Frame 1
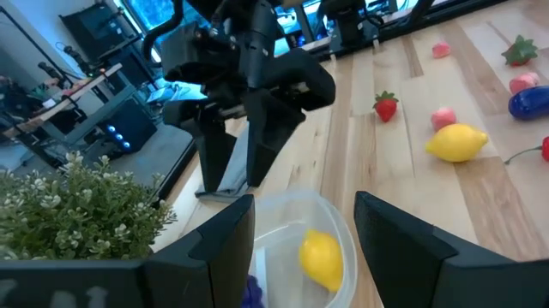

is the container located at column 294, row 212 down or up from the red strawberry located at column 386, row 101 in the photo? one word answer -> down
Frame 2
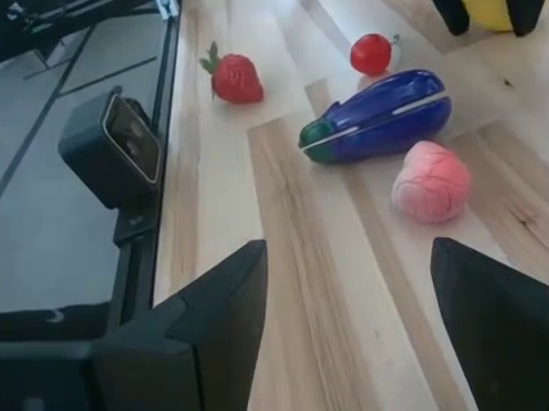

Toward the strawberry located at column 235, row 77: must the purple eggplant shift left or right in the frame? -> left
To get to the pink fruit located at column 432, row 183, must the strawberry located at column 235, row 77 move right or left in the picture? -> right
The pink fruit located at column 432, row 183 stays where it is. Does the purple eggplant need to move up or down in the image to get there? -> down
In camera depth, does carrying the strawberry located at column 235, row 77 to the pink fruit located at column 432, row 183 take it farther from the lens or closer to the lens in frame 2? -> closer
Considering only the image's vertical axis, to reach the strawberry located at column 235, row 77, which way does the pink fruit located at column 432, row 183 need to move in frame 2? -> up
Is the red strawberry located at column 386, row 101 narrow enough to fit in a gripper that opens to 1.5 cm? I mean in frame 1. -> no
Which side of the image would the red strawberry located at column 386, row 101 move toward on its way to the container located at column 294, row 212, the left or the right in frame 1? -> left
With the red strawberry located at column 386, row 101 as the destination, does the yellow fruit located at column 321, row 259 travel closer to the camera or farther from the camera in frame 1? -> farther
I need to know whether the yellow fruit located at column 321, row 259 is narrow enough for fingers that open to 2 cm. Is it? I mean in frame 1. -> no
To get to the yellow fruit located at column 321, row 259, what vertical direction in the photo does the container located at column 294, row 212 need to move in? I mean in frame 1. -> down
